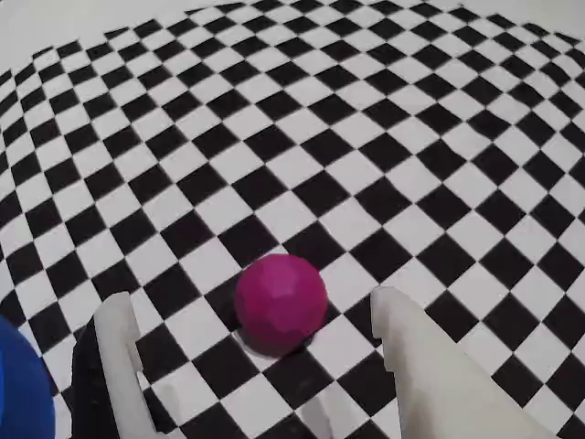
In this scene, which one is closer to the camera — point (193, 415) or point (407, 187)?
point (193, 415)

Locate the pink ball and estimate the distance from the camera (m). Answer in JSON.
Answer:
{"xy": [281, 303], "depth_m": 0.165}

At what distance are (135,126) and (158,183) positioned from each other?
4.9 cm

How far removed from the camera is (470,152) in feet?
0.80

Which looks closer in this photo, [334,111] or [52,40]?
[334,111]

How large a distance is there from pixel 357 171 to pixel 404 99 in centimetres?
6.0

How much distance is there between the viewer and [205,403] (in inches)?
6.78

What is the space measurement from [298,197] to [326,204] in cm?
1.3

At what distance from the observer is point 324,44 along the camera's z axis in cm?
29.8

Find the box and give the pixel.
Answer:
(18, 393)

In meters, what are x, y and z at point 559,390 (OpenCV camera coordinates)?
(0.094, 0.071, 0.172)

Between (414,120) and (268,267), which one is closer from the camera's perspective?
(268,267)

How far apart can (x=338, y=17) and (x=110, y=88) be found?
0.521 feet

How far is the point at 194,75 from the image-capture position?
28.2 centimetres

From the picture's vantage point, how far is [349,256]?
211 millimetres

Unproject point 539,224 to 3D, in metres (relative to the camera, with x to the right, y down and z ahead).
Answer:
(0.100, 0.004, 0.220)

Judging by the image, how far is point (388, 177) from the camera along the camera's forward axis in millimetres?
235

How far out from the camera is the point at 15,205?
8.75 inches

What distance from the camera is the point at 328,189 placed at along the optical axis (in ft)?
0.75
